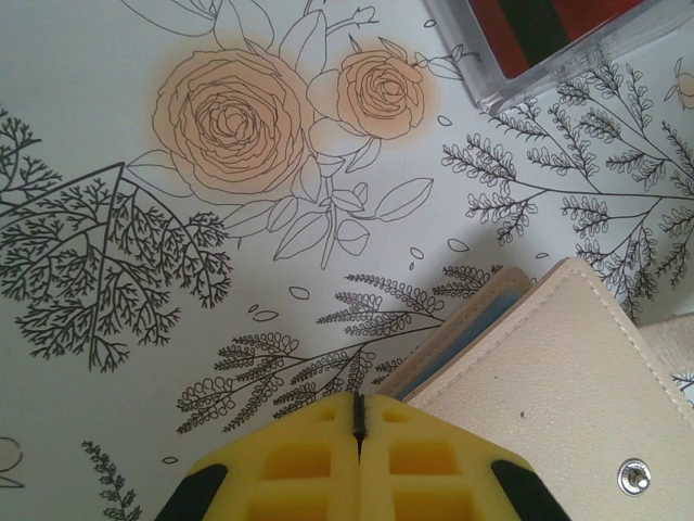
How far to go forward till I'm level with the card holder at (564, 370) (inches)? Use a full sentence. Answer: The card holder at (564, 370) lies ahead of the gripper tips, along the gripper axis, by 0.4 inches.
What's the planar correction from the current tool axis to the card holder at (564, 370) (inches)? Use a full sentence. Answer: To face the card holder at (564, 370) head-on, the hand should translate 2.0 inches right and 0.1 inches up.
